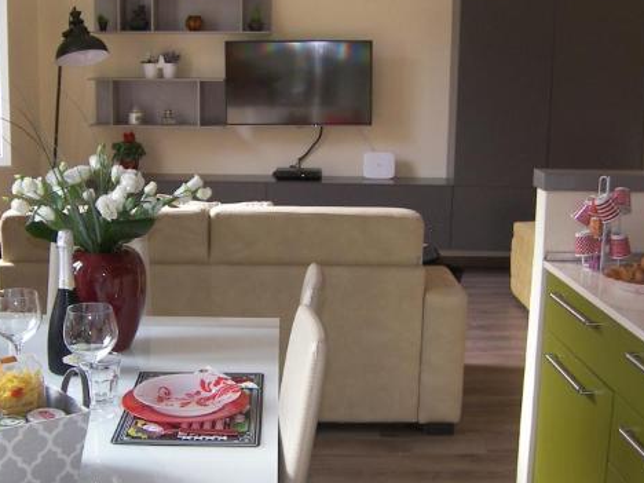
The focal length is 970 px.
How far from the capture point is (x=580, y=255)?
9.25 feet

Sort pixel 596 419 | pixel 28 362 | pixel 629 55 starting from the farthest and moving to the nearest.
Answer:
pixel 629 55, pixel 596 419, pixel 28 362

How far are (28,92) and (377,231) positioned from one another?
147 inches

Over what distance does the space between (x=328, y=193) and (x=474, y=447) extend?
3.01 meters

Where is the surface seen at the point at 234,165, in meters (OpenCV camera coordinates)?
(-0.61, -0.53, 6.71)

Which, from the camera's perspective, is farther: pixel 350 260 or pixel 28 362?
pixel 350 260

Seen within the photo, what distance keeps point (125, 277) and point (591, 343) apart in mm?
1184

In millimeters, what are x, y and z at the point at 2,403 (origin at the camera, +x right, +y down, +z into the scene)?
(-501, 254, 1484)

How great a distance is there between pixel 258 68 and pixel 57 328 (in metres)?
4.56

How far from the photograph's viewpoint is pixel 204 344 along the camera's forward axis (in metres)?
2.25

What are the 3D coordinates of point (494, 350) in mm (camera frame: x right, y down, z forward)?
(842, 534, 4798)

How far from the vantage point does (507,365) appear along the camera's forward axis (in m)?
4.57

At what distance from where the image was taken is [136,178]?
6.77 ft

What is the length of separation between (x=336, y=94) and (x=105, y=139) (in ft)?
5.33

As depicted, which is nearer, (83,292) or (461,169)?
(83,292)

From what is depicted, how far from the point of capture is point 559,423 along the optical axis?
8.92 feet

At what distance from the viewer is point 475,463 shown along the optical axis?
136 inches

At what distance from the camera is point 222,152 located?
6702mm

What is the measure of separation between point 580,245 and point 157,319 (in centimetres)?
120

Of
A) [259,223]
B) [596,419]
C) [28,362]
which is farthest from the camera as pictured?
[259,223]

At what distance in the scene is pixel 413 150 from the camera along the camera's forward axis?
6747 millimetres

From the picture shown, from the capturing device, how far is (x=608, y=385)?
236 cm

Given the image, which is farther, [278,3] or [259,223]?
[278,3]
